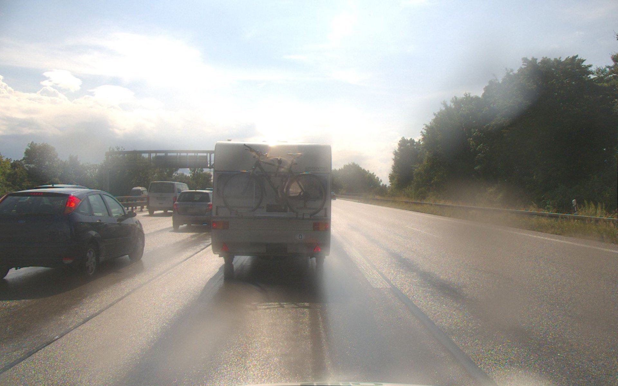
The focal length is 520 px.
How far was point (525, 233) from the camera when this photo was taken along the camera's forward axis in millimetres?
20066

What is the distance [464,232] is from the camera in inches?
793

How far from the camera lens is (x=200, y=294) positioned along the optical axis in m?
7.53

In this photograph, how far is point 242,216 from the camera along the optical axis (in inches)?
354

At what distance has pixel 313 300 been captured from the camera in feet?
30.0

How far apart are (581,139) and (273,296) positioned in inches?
900

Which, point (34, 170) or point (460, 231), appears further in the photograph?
point (34, 170)

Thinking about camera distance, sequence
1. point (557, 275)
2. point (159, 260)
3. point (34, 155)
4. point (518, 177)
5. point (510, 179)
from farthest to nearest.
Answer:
point (34, 155) > point (510, 179) > point (518, 177) > point (159, 260) > point (557, 275)

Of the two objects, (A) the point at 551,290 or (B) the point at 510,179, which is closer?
(A) the point at 551,290

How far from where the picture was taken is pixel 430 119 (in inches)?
2020

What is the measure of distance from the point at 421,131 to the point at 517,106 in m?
22.1

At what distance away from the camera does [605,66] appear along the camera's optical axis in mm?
27096

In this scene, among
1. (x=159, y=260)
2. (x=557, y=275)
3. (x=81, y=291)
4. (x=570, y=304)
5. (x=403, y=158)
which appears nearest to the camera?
(x=570, y=304)

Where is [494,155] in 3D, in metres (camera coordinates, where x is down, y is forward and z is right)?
(-2.41, 38.45, 13.33)

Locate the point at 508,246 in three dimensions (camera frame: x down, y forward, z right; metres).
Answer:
(1.56, 14.94, 5.58)

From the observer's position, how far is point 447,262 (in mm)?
11453

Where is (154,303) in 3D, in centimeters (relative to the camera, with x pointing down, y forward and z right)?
(146, 700, -215)

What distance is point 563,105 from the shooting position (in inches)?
1119

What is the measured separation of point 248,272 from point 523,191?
1014 inches

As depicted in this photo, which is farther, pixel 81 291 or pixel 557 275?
pixel 557 275

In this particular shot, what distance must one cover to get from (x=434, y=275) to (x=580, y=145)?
71.0ft

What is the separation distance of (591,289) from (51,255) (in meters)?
8.45

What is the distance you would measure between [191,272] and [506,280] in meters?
5.69
